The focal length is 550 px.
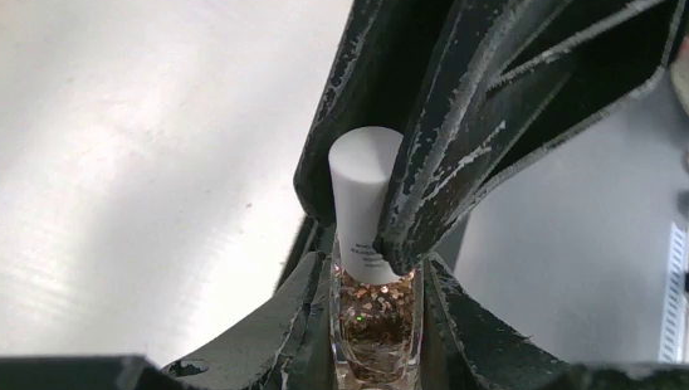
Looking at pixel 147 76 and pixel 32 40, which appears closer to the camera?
pixel 32 40

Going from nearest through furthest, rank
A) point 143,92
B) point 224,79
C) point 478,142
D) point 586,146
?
point 478,142 → point 143,92 → point 224,79 → point 586,146

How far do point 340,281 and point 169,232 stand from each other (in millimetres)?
258

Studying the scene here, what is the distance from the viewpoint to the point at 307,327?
0.093 metres

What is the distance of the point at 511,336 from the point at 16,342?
30.1 cm

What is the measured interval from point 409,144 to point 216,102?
31.4 cm

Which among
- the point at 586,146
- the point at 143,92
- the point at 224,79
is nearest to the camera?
the point at 143,92

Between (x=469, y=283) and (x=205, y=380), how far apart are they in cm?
43.7

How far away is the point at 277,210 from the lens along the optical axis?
1.297ft

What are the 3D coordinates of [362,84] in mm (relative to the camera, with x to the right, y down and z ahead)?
(4, -21, 104)

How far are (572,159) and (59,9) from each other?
502mm

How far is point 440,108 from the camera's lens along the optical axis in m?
0.092

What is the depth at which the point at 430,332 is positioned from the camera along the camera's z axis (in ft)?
0.342

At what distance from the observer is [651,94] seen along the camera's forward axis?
2.347 ft

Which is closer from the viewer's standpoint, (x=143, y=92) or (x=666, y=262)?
(x=143, y=92)

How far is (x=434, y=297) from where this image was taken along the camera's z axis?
10.9 centimetres

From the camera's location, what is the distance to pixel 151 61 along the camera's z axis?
36.9cm

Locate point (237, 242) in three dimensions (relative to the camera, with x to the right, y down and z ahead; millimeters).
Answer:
(-72, 32, 376)

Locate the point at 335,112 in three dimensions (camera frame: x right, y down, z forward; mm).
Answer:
(-2, -16, 104)

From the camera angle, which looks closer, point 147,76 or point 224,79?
point 147,76

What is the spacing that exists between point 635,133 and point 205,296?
0.579 m

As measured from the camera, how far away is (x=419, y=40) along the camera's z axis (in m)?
0.109

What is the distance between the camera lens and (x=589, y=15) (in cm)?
10.4
